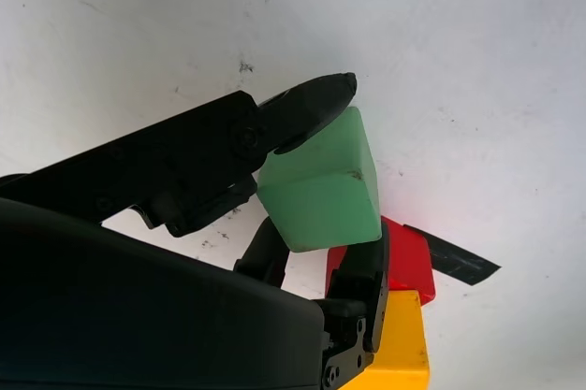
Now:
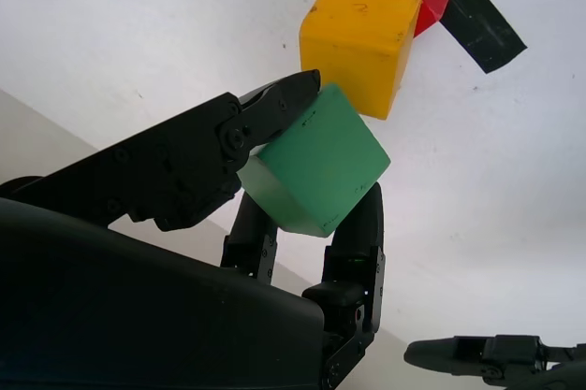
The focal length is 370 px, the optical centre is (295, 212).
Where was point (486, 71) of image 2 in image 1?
[471, 284]
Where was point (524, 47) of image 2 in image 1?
[499, 267]
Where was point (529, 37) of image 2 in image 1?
[501, 261]
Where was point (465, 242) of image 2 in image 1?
out of view
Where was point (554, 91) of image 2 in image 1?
[535, 287]
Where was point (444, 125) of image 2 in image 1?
[444, 321]
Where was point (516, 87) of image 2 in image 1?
[500, 289]
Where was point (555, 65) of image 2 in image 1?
[529, 274]
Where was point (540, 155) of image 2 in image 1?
[539, 326]
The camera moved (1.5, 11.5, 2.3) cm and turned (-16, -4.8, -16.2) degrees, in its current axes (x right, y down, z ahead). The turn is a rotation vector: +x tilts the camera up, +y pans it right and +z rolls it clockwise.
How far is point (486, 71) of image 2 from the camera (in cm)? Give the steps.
Same point in image 1: (471, 284)
Lens distortion: small
With the camera's turn undone = (471, 284) rotated by (16, 4.8, 16.2) degrees = (490, 233)
Shift in y = 233 - 71 = 162 px
Pixels from centre = 233 - 212 = 21 px
Depth = (focal length · move down - pixels from centre · move ahead) / shift = (370 · 11.5 - 21 · 2.3) / 162 = (4255 - 48.3) / 162 = 4206.7 / 162 = 26.0 cm
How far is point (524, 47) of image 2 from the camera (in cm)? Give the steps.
Same point in image 1: (499, 267)
Lens distortion: small
With the camera's turn undone = (499, 267) rotated by (16, 4.8, 16.2) degrees = (526, 225)
Shift in y = 225 - 47 = 178 px
Pixels from centre = 225 - 212 = 13 px
Depth = (focal length · move down - pixels from centre · move ahead) / shift = (370 · 11.5 - 13 · 2.3) / 178 = (4255 - 29.9) / 178 = 4225.1 / 178 = 23.7 cm
